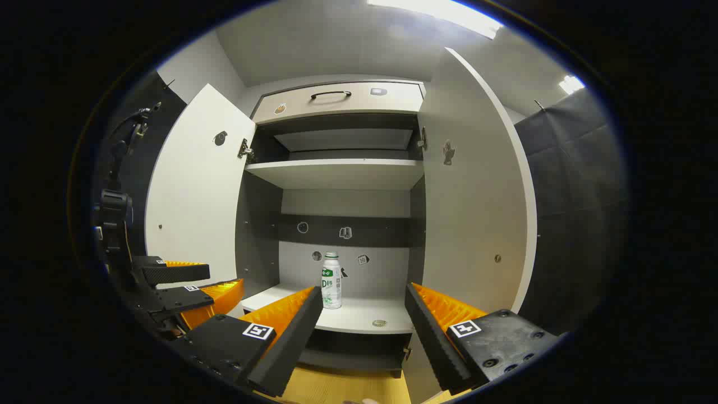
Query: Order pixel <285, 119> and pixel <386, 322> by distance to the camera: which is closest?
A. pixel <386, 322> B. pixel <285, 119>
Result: A
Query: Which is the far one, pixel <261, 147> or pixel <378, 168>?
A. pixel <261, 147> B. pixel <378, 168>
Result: A
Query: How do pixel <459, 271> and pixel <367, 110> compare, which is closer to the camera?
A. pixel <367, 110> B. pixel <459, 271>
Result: B
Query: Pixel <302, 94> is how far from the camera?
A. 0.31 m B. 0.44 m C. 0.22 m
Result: B
